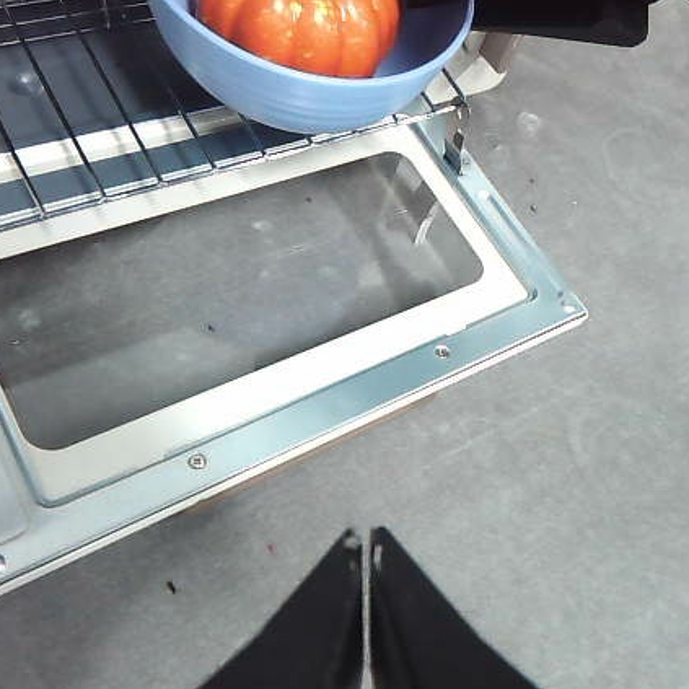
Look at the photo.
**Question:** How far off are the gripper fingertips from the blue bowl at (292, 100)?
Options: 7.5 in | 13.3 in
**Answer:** 7.5 in

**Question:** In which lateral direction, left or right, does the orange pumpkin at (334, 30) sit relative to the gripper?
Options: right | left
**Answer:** left

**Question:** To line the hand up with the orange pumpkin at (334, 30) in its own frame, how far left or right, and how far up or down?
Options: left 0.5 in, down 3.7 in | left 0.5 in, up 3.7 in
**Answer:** left 0.5 in, up 3.7 in

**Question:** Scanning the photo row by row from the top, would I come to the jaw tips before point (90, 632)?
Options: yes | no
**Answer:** yes

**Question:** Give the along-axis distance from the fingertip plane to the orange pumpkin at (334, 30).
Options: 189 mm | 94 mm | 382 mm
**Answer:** 189 mm

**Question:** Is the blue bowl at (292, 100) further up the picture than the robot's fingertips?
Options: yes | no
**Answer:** yes

